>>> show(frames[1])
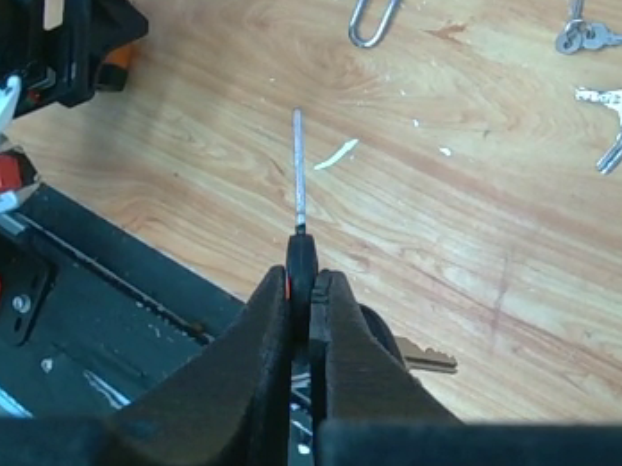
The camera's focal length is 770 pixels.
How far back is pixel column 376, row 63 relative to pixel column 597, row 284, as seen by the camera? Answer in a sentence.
The depth gap between pixel column 597, row 284 and the farther pixel column 376, row 63 is 7.5 centimetres.

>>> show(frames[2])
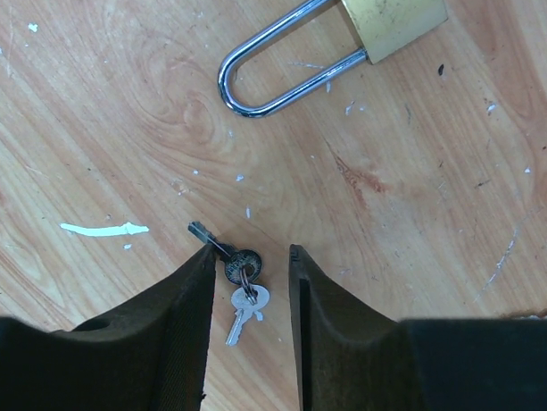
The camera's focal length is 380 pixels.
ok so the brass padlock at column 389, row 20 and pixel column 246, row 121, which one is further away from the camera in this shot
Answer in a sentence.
Comparing the brass padlock at column 389, row 20 with pixel column 246, row 121, the object at greater depth is pixel column 246, row 121.

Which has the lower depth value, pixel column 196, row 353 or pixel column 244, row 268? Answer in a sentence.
Comparing pixel column 196, row 353 with pixel column 244, row 268, the nearer to the camera is pixel column 196, row 353.

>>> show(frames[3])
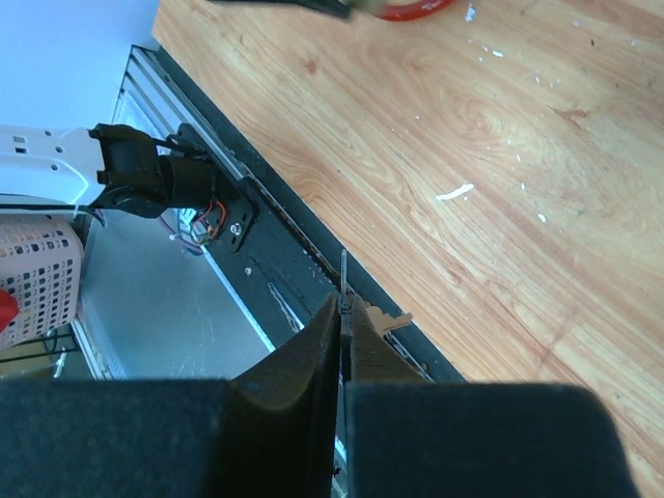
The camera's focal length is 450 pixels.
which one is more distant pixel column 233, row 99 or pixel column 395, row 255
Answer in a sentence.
Of pixel column 233, row 99 and pixel column 395, row 255, the one farther from the camera is pixel column 233, row 99.

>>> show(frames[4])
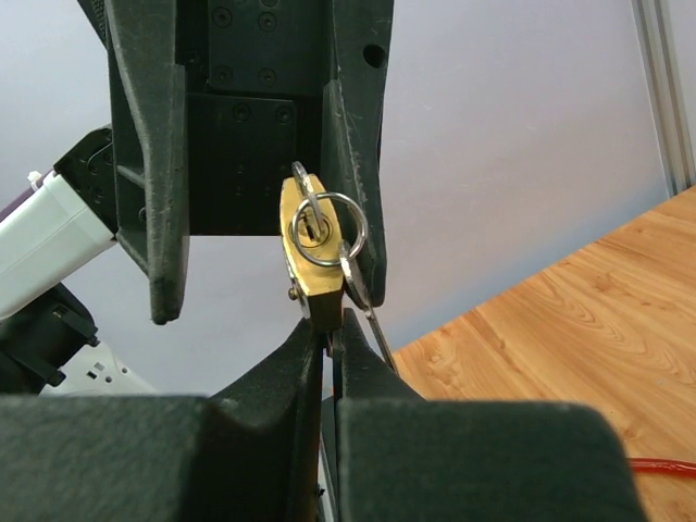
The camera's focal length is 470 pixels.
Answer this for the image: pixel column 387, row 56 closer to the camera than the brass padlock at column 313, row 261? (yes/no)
No.

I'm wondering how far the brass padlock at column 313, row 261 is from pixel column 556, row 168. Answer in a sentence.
The actual distance between pixel column 556, row 168 and the brass padlock at column 313, row 261 is close to 75.3 centimetres.

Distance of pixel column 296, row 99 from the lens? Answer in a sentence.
From the lens, pixel column 296, row 99 is about 16.6 centimetres away.

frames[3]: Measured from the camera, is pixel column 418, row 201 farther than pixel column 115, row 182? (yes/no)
No.

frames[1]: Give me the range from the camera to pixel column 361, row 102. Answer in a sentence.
Pixel column 361, row 102 lies at roughly 46.9 centimetres from the camera.

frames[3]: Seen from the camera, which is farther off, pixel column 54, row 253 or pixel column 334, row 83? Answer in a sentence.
From the camera's viewpoint, the farther of pixel column 54, row 253 and pixel column 334, row 83 is pixel column 54, row 253.

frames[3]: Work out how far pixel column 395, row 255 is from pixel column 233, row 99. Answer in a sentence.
The estimated distance from pixel column 233, row 99 to pixel column 395, row 255 is 29.8 centimetres.

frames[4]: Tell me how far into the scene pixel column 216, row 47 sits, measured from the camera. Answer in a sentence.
Pixel column 216, row 47 is at a depth of 15.5 centimetres.

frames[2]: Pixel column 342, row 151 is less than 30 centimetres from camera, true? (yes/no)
Yes.

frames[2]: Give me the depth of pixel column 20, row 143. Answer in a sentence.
The camera depth at pixel column 20, row 143 is 13.6 centimetres.

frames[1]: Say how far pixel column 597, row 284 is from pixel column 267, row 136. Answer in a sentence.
The distance from pixel column 597, row 284 to pixel column 267, row 136 is 22.7 centimetres.

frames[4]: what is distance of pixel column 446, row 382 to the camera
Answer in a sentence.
Measured from the camera, pixel column 446, row 382 is 65.4 centimetres away.

